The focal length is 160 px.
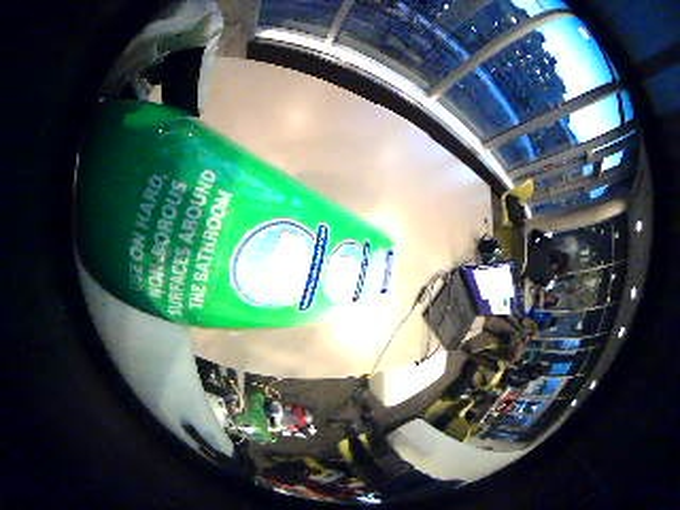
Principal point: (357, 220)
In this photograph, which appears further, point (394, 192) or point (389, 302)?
point (394, 192)

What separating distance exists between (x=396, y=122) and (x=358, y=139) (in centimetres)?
22.3

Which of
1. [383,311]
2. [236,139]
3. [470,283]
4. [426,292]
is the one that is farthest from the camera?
[470,283]

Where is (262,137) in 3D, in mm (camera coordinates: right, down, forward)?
(-269, -207, 362)

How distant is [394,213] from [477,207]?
23.31 inches

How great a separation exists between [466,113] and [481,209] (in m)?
1.69

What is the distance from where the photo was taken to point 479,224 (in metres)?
0.74

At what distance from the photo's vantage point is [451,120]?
156.7 centimetres

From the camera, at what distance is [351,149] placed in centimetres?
47.1

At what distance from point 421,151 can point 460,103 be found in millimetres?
1726

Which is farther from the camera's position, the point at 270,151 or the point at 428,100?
the point at 428,100

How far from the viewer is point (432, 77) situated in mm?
1309

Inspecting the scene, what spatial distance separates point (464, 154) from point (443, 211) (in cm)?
190.3

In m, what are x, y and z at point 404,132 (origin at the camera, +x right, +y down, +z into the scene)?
(0.174, -0.327, 0.596)

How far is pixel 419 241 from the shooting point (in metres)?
0.52

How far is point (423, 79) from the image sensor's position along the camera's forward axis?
1.38 metres

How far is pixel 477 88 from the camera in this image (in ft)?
4.00

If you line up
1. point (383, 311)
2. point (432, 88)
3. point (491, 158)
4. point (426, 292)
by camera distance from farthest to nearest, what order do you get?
point (491, 158) → point (432, 88) → point (426, 292) → point (383, 311)

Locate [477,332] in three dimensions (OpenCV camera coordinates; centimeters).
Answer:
(64.1, 66.4, 61.9)

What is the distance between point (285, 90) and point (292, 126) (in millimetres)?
166

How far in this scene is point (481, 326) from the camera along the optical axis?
64.2cm

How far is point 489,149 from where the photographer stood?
6.339ft

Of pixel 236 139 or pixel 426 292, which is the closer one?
pixel 236 139
